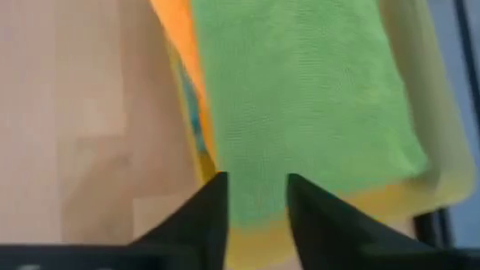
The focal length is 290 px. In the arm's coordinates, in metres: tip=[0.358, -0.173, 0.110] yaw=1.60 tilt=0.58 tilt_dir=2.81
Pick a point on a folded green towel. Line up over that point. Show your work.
Folded green towel: at (308, 91)
Going straight down, the gripper lands at: (201, 196)
Offset right in the image ≈ 0.047 m
Offset up in the image ≈ 0.058 m
Image right, in the arm's axes = (cos(yaw), sin(yaw)) = (cos(1.60), sin(1.60)) = (-0.029, 1.000)
Image up, in the arm's axes = (-sin(yaw), cos(yaw)) = (-1.000, -0.029)
Move = offset right * image right + offset up * image up = 0.047 * (-0.029, 1.000) + 0.058 * (-1.000, -0.029) = (-0.059, 0.045) m
New position = tip + move = (0.358, -0.173) + (-0.059, 0.045) = (0.299, -0.128) m
Distance to move = sqrt((-0.059)^2 + 0.045^2) = 0.074 m
Lined up before moving (within 0.02 m)? 0.074 >= 0.02, so no
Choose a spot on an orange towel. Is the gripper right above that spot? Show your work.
Orange towel: at (172, 20)
Going straight down, the gripper lands at: (201, 196)
Offset right in the image ≈ -0.029 m
Offset up in the image ≈ 0.096 m
Image right, in the arm's axes = (cos(yaw), sin(yaw)) = (cos(1.60), sin(1.60)) = (-0.029, 1.000)
Image up, in the arm's axes = (-sin(yaw), cos(yaw)) = (-1.000, -0.029)
Move = offset right * image right + offset up * image up = -0.029 * (-0.029, 1.000) + 0.096 * (-1.000, -0.029) = (-0.095, -0.032) m
New position = tip + move = (0.358, -0.173) + (-0.095, -0.032) = (0.263, -0.205) m
Distance to move = sqrt((-0.095)^2 + (-0.032)^2) = 0.100 m
Lined up (within 0.02 m)? 0.100 >= 0.02, so no
